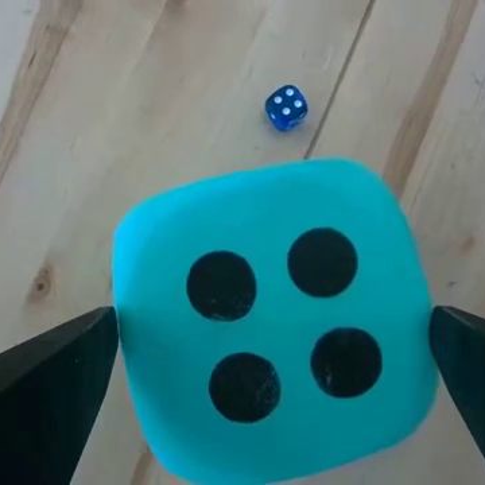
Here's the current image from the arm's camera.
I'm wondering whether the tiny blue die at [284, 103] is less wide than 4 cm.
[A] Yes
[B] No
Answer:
[A]
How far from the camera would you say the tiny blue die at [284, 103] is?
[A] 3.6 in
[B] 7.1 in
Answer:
[B]
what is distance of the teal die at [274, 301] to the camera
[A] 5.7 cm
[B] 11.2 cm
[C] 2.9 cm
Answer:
[B]
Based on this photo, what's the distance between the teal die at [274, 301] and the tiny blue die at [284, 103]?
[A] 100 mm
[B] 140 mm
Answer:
[A]
